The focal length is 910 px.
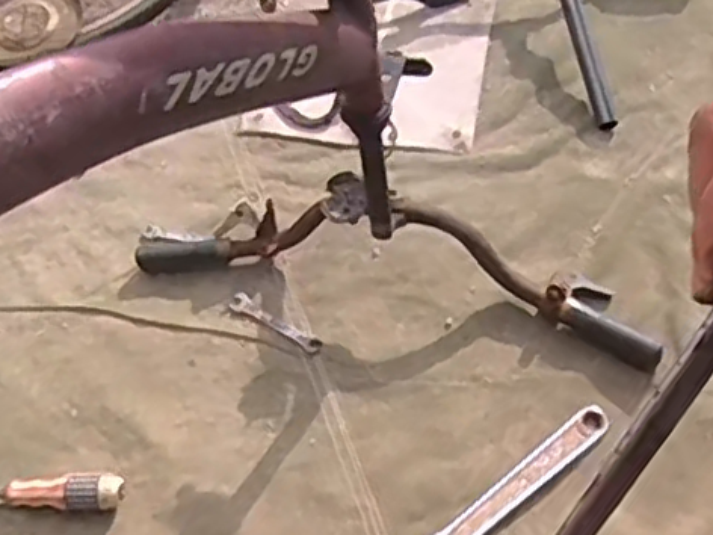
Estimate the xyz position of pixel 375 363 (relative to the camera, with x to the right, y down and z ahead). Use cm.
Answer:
(1.9, 9.8, 93.1)

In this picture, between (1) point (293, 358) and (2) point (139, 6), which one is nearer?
(1) point (293, 358)

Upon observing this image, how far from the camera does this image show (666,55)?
116.8 centimetres

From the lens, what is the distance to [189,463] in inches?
34.83

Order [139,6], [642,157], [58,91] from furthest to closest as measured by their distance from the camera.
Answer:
[139,6] > [642,157] > [58,91]

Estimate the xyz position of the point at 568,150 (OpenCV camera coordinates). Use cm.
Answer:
(25.0, -13.8, 107.0)

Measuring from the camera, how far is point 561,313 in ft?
3.000

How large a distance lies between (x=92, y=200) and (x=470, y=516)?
1.907 feet

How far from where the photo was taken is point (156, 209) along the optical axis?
1082 millimetres

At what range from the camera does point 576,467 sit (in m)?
0.844

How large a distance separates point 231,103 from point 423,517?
45.8 centimetres

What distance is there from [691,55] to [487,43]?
10.24 inches

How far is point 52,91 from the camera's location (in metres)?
0.405

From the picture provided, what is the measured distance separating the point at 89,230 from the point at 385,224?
0.387 meters

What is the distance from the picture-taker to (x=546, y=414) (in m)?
0.875

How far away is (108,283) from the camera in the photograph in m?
1.013

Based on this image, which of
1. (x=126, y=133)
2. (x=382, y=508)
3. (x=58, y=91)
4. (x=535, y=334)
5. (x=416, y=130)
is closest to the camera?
(x=58, y=91)

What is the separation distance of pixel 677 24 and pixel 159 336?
790mm

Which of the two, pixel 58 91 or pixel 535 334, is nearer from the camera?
pixel 58 91

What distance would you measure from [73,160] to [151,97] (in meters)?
0.064

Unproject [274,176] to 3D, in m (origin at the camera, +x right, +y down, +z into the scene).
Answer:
(-0.101, -0.112, 1.113)

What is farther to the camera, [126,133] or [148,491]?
[148,491]

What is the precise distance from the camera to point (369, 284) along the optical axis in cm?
99.7
